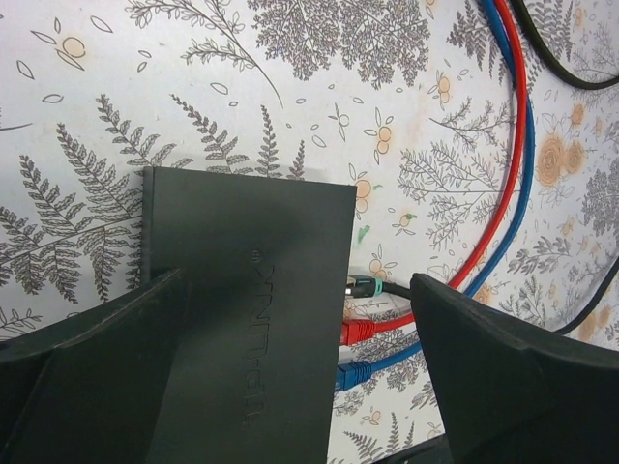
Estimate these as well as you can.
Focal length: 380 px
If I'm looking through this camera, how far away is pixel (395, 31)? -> ~8.7 in
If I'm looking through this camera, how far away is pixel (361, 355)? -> ~9.8 in
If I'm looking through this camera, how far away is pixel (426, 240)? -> ~10.4 in
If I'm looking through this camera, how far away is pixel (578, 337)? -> ~16.5 in
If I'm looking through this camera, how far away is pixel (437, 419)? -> ~12.1 in
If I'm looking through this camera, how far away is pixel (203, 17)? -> ~6.6 in
